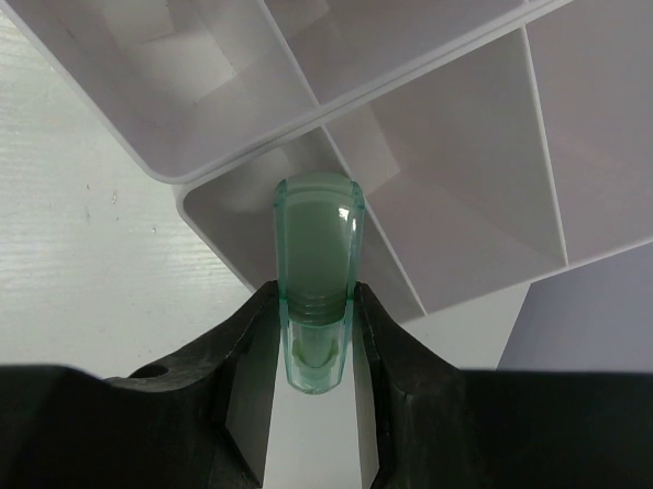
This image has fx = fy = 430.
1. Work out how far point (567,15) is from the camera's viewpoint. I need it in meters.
It's roughly 0.143 meters from the lens.
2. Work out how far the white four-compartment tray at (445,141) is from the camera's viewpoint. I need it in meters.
It's roughly 0.172 meters from the lens.
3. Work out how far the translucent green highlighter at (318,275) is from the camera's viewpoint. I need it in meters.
It's roughly 0.134 meters from the lens.
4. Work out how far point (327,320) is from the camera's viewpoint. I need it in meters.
It's roughly 0.142 meters from the lens.
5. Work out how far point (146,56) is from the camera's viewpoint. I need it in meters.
It's roughly 0.171 meters from the lens.
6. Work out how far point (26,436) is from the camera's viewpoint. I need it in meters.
It's roughly 0.032 meters from the lens.
